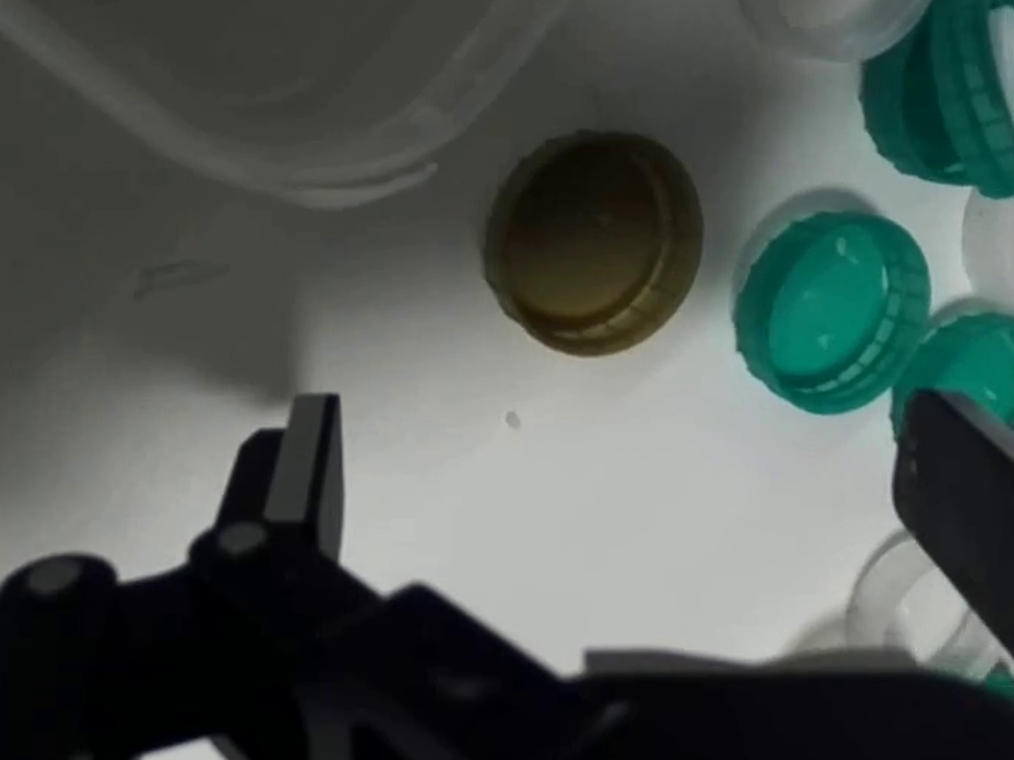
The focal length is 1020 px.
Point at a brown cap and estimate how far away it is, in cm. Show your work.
Pixel: (594, 231)
Endpoints: (593, 133), (593, 355)
Span in the image = 355 − 133 = 222 px
True span ≈ 4.0 cm
Distance from the camera = focal length × true span / span in the image = 1020 × 4.0 / 222 = 18.4 cm
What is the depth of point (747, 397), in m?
0.21
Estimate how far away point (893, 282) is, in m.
0.21
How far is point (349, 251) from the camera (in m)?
0.17
